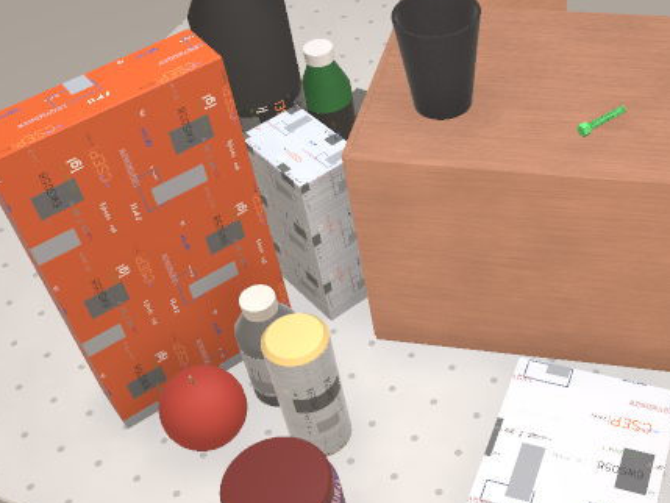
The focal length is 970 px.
Find the difference in distance from the camera, pixel (367, 71) versus the cup near (439, 57). Measure in m. Roughly is fine. Just the number.
0.49
Pixel (303, 450) is how far from the cup near (439, 57) (m)? Roughly is fine. Just the number.
0.31
Is the camera closer to pixel (644, 445) than to pixel (269, 78)? (Y/N)
Y
How far is pixel (303, 450) from me, looking through this camera (m)? Roughly is fine. Just the number.
0.71
Please determine how far apart pixel (274, 253) and pixel (644, 445) are. Measure in m. Roughly is fine. Just the number.
0.35
I'd like the distance from the camera to pixel (274, 253). Measure in m. Roughly is fine. Just the number.
0.85
From where this photo was taken, how far away is pixel (650, 431) (m)? Roughly is fine. Just the number.
0.77
Give me the depth of pixel (502, 5). Measure in m. Roughly is fine. Just the number.
0.96
